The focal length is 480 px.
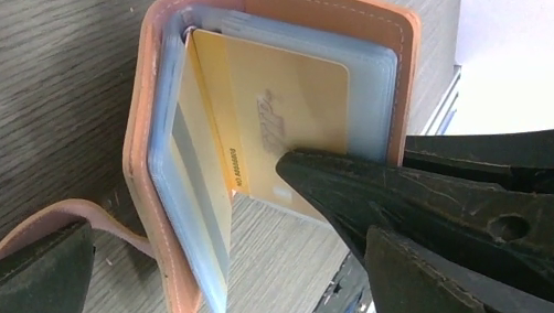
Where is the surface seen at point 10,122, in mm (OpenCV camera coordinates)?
(-70, -9, 120)

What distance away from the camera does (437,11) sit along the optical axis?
1.808 feet

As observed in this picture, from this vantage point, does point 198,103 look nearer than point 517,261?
No

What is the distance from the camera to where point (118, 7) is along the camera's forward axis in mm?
147

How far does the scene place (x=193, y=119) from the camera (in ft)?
0.475

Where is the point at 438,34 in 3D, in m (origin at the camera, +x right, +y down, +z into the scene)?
(0.186, -0.141, 0.575)

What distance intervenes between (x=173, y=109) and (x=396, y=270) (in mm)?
71

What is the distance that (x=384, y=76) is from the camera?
13.3cm

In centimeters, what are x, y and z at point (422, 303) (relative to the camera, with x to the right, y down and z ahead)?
(3.1, 3.2, 10.5)

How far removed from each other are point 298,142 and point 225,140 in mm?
29

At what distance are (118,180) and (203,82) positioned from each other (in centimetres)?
4.4

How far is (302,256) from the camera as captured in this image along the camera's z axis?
0.321m

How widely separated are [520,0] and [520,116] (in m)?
0.172

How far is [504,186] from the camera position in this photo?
14.9 centimetres

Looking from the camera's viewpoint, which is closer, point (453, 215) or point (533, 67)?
point (453, 215)

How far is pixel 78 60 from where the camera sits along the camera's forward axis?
0.136 metres

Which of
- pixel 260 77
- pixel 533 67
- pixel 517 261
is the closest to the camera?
pixel 517 261

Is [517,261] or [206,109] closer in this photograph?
[517,261]

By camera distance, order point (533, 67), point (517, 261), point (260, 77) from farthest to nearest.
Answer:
point (533, 67)
point (260, 77)
point (517, 261)

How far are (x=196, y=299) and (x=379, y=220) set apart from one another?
0.065m

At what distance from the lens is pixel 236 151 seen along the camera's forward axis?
0.180 meters

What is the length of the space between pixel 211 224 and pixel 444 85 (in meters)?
0.570

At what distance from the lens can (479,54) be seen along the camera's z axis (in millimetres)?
713
